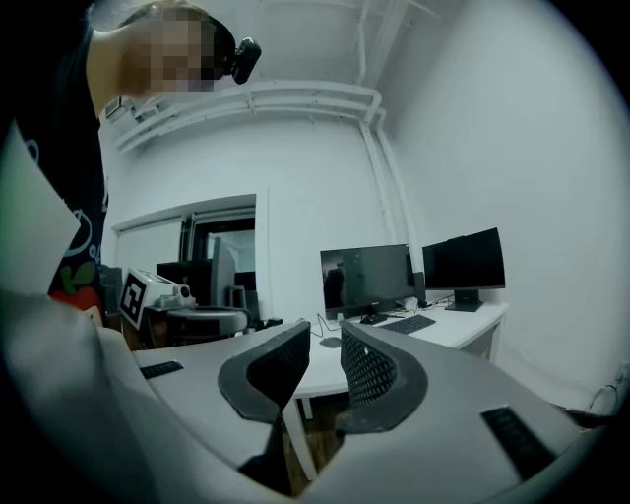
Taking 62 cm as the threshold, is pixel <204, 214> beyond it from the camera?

yes

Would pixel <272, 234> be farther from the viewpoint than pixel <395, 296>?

yes

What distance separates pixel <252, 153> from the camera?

Somewhere near 123.6 cm.

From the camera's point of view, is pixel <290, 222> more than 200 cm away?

no

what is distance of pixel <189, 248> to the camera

About 116.4 cm from the camera.

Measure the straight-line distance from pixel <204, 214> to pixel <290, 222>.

Roughly 92.6 cm in a straight line.

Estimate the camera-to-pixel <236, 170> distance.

Approximately 117.7 cm.

